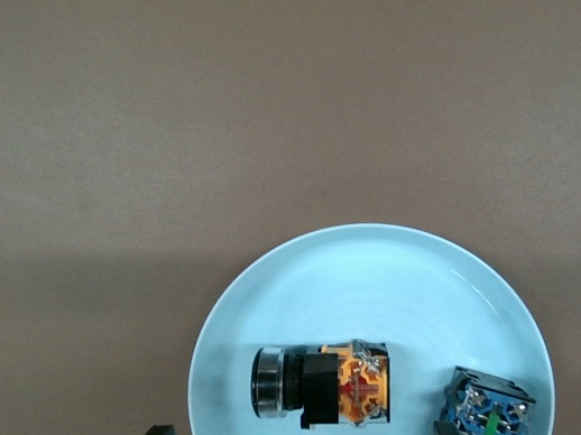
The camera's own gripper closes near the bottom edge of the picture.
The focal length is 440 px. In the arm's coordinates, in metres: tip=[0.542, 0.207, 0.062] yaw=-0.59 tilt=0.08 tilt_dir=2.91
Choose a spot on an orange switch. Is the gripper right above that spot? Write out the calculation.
Orange switch: pixel (321, 385)
Where the gripper would land: (319, 390)
Gap right in the image ≈ 0.001 m
Gap up in the image ≈ 0.002 m
Image right, in the arm's axes = (cos(yaw), sin(yaw)) = (cos(-0.59), sin(-0.59)) = (0.831, -0.556)
Image up, in the arm's axes = (-sin(yaw), cos(yaw)) = (0.556, 0.831)
Move = gap right × image right + gap up × image up = 0.001 × (0.831, -0.556) + 0.002 × (0.556, 0.831) = (0.002, 0.001) m
New position = tip + move = (0.542, 0.207) + (0.002, 0.001) = (0.544, 0.208) m
Length of the move = √(0.002² + 0.001²) = 0.002 m
Lined up (within 0.02 m)? 0.002 < 0.02, so yes
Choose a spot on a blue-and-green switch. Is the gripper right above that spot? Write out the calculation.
Blue-and-green switch: pixel (487, 407)
Where the gripper would land: (319, 390)
Gap right in the image ≈ 0.080 m
Gap up in the image ≈ -0.010 m
Image right, in the arm's axes = (cos(yaw), sin(yaw)) = (cos(-0.59), sin(-0.59)) = (0.831, -0.556)
Image up, in the arm's axes = (-sin(yaw), cos(yaw)) = (0.556, 0.831)
Move = gap right × image right + gap up × image up = 0.080 × (0.831, -0.556) + (-0.010) × (0.556, 0.831) = (0.061, -0.053) m
New position = tip + move = (0.542, 0.207) + (0.061, -0.053) = (0.603, 0.154) m
Length of the move = √(0.061² + (-0.053)²) = 0.081 m
Lined up (within 0.02 m)? 0.081 ≥ 0.02, so no
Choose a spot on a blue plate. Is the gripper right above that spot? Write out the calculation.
Blue plate: pixel (307, 275)
Where the gripper would land: (319, 390)
Gap right in the image ≈ -0.009 m
Gap up in the image ≈ 0.051 m
Image right, in the arm's axes = (cos(yaw), sin(yaw)) = (cos(-0.59), sin(-0.59)) = (0.831, -0.556)
Image up, in the arm's axes = (-sin(yaw), cos(yaw)) = (0.556, 0.831)
Move = gap right × image right + gap up × image up = -0.009 × (0.831, -0.556) + 0.051 × (0.556, 0.831) = (0.021, 0.047) m
New position = tip + move = (0.542, 0.207) + (0.021, 0.047) = (0.563, 0.254) m
Length of the move = √(0.021² + 0.047²) = 0.051 m
Lined up (within 0.02 m)? 0.051 ≥ 0.02, so no
